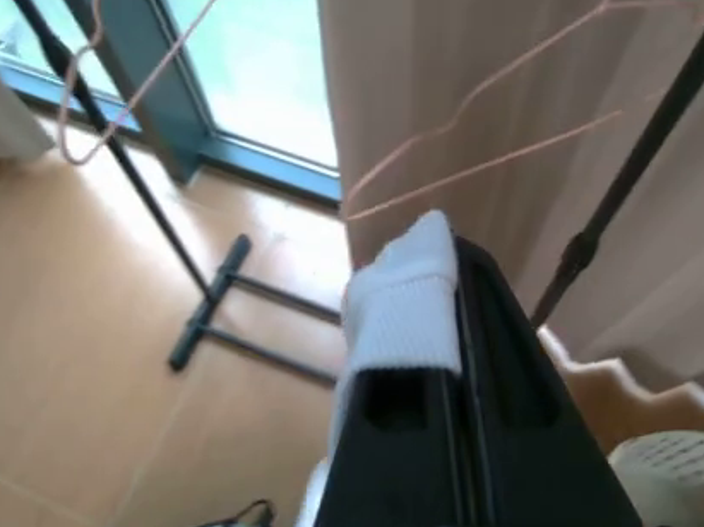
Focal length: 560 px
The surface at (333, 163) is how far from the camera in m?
1.6 m
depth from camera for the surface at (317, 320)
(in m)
1.5 m
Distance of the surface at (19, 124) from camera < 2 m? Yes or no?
Yes
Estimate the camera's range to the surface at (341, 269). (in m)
1.6 m
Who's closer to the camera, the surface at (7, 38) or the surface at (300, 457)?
The surface at (300, 457)
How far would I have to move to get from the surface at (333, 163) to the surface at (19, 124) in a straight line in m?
0.9 m
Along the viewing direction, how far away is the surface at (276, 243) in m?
1.6 m
